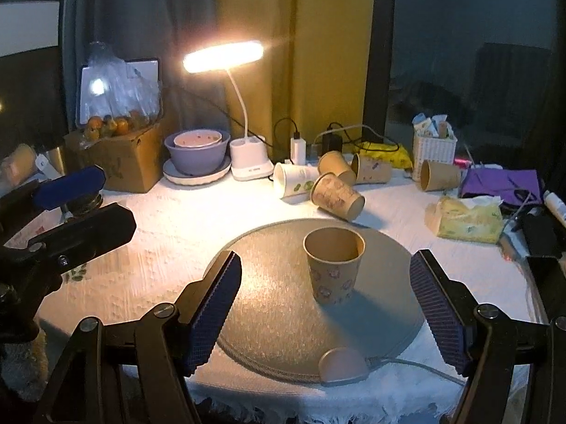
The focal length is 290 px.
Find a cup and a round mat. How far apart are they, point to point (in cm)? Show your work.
Cup: at (334, 266), depth ≈ 29.6 cm
Round mat: at (255, 291), depth ≈ 35.4 cm
Difference in the image plane ≈ 11.8 cm
Depth difference = 35.4 − 29.6 = 5.8 cm
Total distance = √(difference in the image plane² + depth difference²) = √(11.8² + 5.8²) = 13.1 cm
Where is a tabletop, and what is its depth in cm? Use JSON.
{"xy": [167, 240], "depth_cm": 43.0}
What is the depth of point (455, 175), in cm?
60.6
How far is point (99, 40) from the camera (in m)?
0.542
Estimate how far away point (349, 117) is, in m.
0.714
